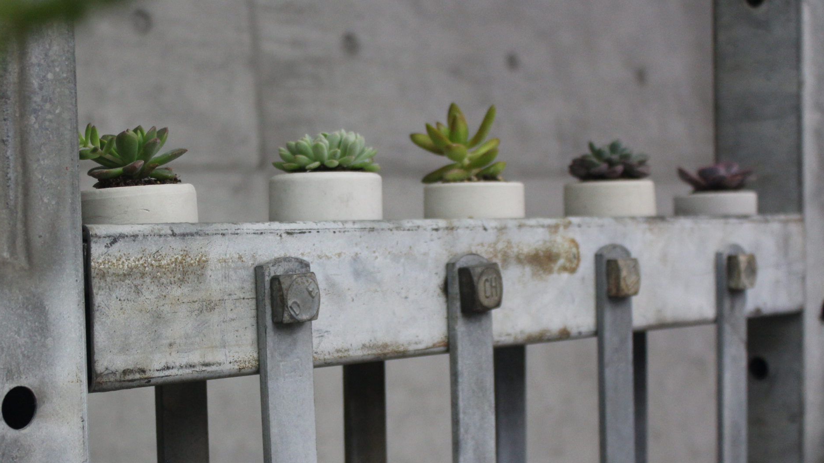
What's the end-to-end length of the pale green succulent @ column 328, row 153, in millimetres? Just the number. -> 81
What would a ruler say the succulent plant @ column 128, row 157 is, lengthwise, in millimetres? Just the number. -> 78
